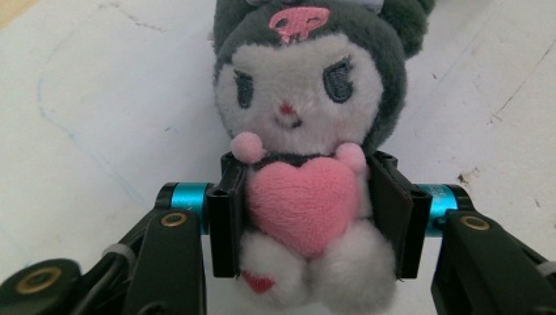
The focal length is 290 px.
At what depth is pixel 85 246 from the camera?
0.445 ft

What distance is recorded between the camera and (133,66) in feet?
0.52

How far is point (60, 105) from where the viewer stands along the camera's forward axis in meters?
0.15

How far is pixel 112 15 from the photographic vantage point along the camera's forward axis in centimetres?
16.5

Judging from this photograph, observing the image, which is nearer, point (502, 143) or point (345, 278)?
point (345, 278)

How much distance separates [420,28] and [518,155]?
0.11 meters

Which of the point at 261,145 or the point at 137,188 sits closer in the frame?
the point at 261,145

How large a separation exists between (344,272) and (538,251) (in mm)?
133

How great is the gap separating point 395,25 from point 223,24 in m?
0.05

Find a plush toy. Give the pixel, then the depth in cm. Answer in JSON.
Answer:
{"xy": [304, 125], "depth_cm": 6.9}

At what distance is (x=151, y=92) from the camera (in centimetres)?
15.4

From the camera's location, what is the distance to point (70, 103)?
0.499 ft

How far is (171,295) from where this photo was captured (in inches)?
1.91

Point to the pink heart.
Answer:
(303, 204)

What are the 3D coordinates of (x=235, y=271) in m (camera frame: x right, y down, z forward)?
(-0.011, 0.029, 0.073)

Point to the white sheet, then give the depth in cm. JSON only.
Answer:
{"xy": [99, 97], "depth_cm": 15.3}

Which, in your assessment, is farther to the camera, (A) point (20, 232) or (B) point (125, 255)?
(A) point (20, 232)

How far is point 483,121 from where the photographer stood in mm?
153

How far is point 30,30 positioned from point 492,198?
268mm

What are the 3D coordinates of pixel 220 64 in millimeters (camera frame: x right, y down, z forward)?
(-16, -25, 78)
